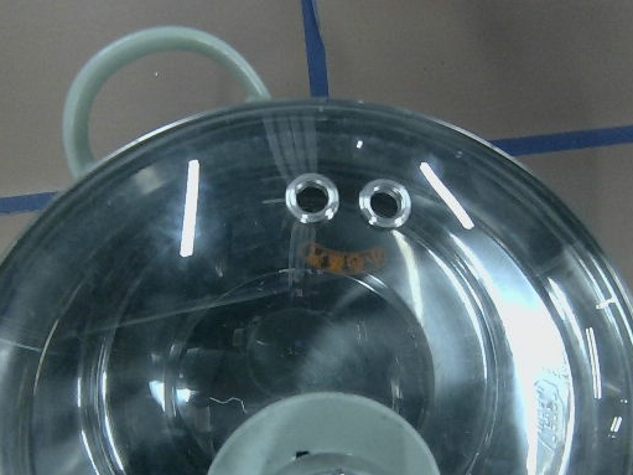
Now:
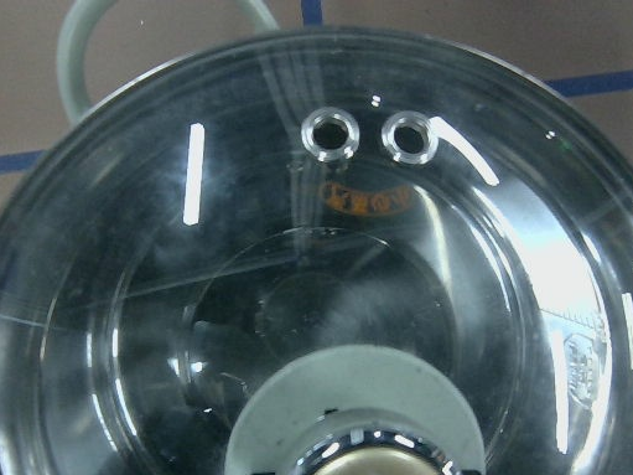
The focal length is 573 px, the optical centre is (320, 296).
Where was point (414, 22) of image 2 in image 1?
[396, 86]
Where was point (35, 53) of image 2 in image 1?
[43, 111]
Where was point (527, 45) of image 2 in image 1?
[500, 106]
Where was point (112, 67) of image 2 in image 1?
[115, 124]
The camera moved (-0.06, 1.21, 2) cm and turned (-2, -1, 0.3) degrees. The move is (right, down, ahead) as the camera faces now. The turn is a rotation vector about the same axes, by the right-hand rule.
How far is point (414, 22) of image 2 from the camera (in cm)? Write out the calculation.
In image 1: (396, 86)
Lens distortion: small
Corrected for the turn = (396, 86) rotated by (2, 1, -0.3) degrees = (406, 62)
Shift in y = 62 − 22 = 40 px
Pixels from centre = 62 − 296 = -234 px
Depth = (focal length × move down − pixels from centre × move ahead) / shift = (573 × 1.21 − (-234) × 2) / 40 = (693.33 − (-468)) / 40 = 1161.33 / 40 = 29.0 cm
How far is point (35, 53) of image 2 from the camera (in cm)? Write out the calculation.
In image 1: (43, 111)
Lens distortion: small
Corrected for the turn = (43, 111) rotated by (2, 1, -0.3) degrees = (51, 92)
Shift in y = 92 − 53 = 39 px
Pixels from centre = 92 − 296 = -204 px
Depth = (focal length × move down − pixels from centre × move ahead) / shift = (573 × 1.21 − (-204) × 2) / 39 = (693.33 − (-408)) / 39 = 1101.33 / 39 = 28.2 cm
